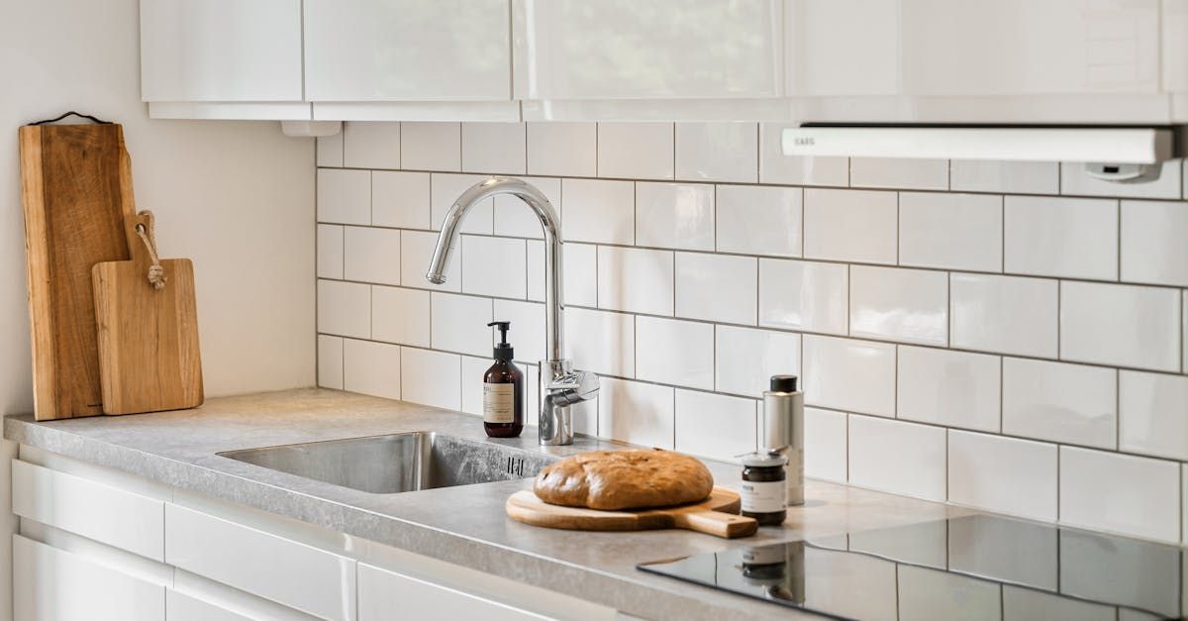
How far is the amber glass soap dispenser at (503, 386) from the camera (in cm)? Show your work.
Edge pixels: (503, 320), (503, 438)
Actual span ≈ 20.1 cm
Apparent span = 438 - 320 = 118 px
Focal length ≈ 1550 px
Depth = focal length * actual span / apparent span = 1550 * 20.1 / 118 = 264.0 cm
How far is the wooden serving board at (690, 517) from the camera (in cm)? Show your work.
Edge pixels: (505, 506), (754, 519)
Actual span ≈ 31.8 cm
Apparent span = sqrt((754 - 505)^2 + (519 - 506)^2) = 249 px
Depth = focal length * actual span / apparent span = 1550 * 31.8 / 249 = 198.0 cm
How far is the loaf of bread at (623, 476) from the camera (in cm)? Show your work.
Edge pixels: (533, 483), (714, 481)
Actual span ≈ 23.6 cm
Apparent span = sqrt((714 - 533)^2 + (483 - 481)^2) = 181 px
Depth = focal length * actual span / apparent span = 1550 * 23.6 / 181 = 202.1 cm
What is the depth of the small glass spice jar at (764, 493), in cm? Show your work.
Edge pixels: (764, 452), (764, 525)
Actual span ≈ 9.3 cm
Apparent span = 525 - 452 = 73 px
Depth = focal length * actual span / apparent span = 1550 * 9.3 / 73 = 197.5 cm
